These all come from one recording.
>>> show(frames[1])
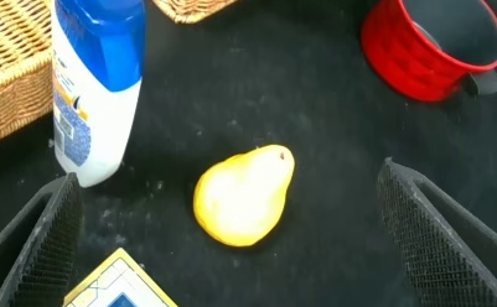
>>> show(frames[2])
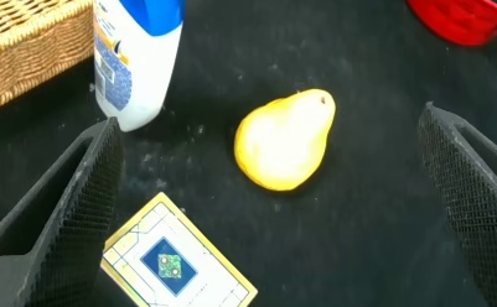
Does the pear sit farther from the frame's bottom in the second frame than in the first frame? Yes
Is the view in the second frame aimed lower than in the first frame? Yes
